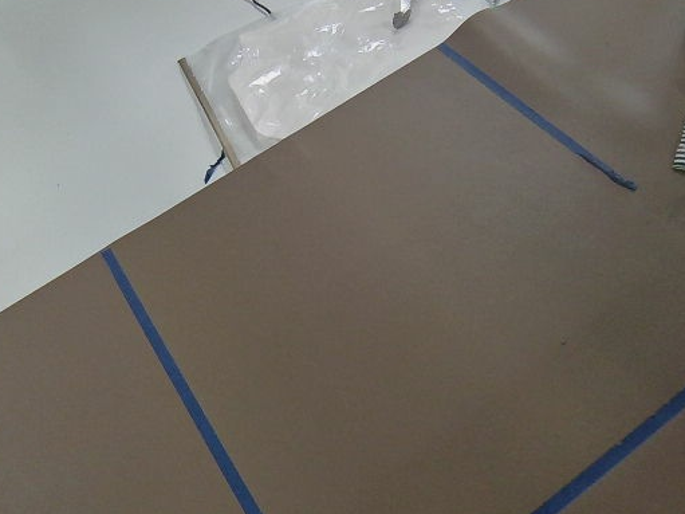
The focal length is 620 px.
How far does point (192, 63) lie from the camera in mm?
853

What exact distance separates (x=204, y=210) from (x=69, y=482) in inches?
10.28

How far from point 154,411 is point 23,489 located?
113 mm

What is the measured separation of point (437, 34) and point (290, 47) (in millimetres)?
196

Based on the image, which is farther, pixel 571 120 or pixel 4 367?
pixel 571 120

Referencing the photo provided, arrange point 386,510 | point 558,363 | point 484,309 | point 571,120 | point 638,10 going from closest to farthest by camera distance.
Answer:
1. point 386,510
2. point 558,363
3. point 484,309
4. point 571,120
5. point 638,10

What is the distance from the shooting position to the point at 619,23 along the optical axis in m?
0.648

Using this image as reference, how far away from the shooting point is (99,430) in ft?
1.605

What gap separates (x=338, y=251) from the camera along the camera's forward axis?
1.800 ft

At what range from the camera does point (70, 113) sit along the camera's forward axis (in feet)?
2.755

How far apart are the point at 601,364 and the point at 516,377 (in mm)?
62

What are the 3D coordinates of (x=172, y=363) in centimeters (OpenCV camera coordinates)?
(-14.1, 8.8, 51.2)

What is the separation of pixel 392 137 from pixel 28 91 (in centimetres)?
57.2

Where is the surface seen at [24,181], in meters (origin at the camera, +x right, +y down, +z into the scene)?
(-0.404, -0.096, 0.784)

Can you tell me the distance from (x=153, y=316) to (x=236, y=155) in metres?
0.278

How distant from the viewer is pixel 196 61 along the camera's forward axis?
2.798 ft

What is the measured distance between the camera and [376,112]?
24.72 inches

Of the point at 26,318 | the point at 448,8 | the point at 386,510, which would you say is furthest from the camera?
the point at 448,8

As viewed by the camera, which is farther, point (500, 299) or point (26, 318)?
point (26, 318)

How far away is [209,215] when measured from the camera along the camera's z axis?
1.926 ft

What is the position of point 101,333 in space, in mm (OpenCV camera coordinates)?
(-209, 66, 535)

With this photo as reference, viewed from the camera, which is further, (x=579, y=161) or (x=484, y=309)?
(x=579, y=161)

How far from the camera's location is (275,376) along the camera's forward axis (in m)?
0.495
